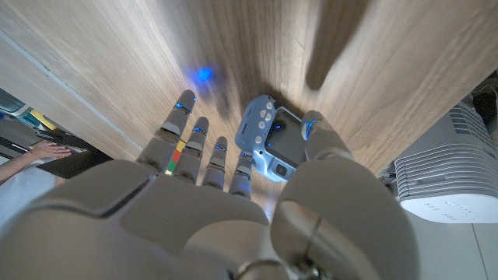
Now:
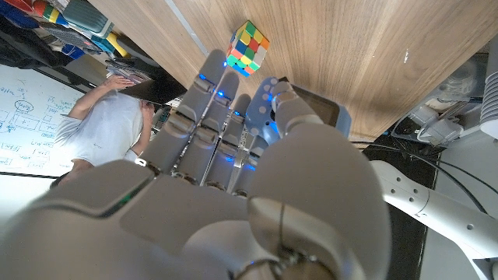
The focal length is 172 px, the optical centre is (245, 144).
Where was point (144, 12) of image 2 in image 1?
[63, 106]
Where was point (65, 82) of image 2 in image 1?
out of view
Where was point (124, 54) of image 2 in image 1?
[52, 127]
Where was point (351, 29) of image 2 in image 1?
hidden
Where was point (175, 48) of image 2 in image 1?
[104, 136]
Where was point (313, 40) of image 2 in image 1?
[233, 155]
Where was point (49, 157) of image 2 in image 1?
out of view
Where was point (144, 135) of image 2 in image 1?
hidden
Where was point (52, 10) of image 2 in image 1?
out of view
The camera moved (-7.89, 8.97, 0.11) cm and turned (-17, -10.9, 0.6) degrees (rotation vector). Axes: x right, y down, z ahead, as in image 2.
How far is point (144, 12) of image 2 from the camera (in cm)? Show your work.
Same point in image 1: (63, 106)
Lens distortion: small, but non-square pixels can throw off triangulation
Depth by eye ≈ 37.3 cm
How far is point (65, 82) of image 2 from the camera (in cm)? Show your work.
Same point in image 1: out of view, so can't triangulate
Depth by eye ≈ 137.1 cm
